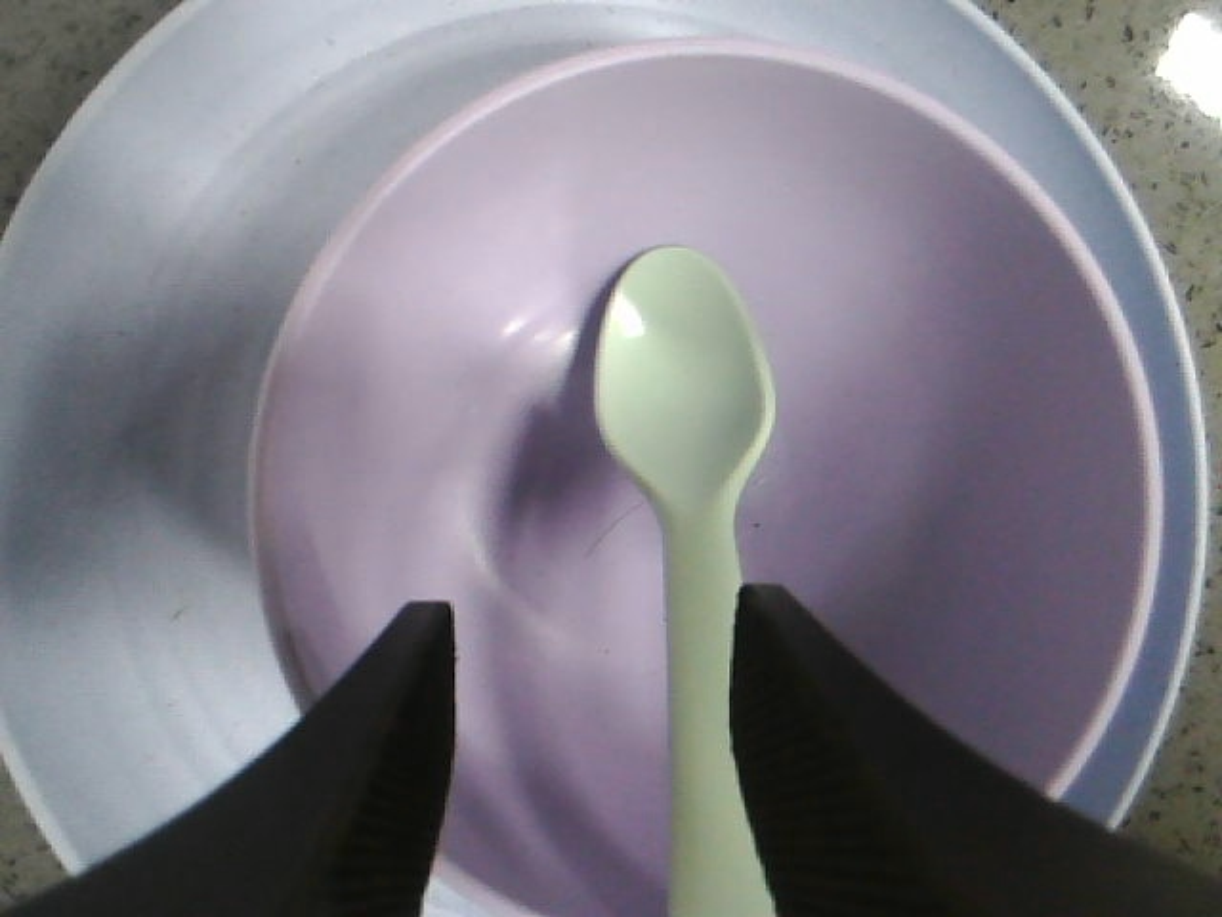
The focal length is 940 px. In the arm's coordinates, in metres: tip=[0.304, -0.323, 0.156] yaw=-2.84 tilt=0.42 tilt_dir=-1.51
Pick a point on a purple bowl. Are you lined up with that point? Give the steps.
Purple bowl: at (957, 495)
Spot straight below the gripper: (551, 585)
Offset right in the image ≈ 0.072 m
Offset up in the image ≈ 0.019 m
Image right, in the arm's axes = (cos(yaw), sin(yaw)) = (cos(-2.84), sin(-2.84)) = (-0.955, -0.297)
Image up, in the arm's axes = (-sin(yaw), cos(yaw)) = (0.297, -0.955)
Move = offset right * image right + offset up * image up = 0.072 * (-0.955, -0.297) + 0.019 * (0.297, -0.955) = (-0.063, -0.040) m
Target = tip + move = (0.304, -0.323) + (-0.063, -0.040) = (0.241, -0.363) m
Distance to move = sqrt((-0.063)^2 + (-0.040)^2) = 0.075 m
Lined up (within 0.02 m)? 0.075 >= 0.02, so no
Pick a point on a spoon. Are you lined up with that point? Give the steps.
Spoon: at (684, 400)
Spot straight below the gripper: (551, 585)
Offset right in the image ≈ 0.024 m
Offset up in the image ≈ 0.036 m
Image right, in the arm's axes = (cos(yaw), sin(yaw)) = (cos(-2.84), sin(-2.84)) = (-0.955, -0.297)
Image up, in the arm's axes = (-sin(yaw), cos(yaw)) = (0.297, -0.955)
Move = offset right * image right + offset up * image up = 0.024 * (-0.955, -0.297) + 0.036 * (0.297, -0.955) = (-0.012, -0.042) m
Target = tip + move = (0.304, -0.323) + (-0.012, -0.042) = (0.292, -0.365) m
Distance to move = sqrt((-0.012)^2 + (-0.042)^2) = 0.044 m
Lined up (within 0.02 m)? 0.044 >= 0.02, so no
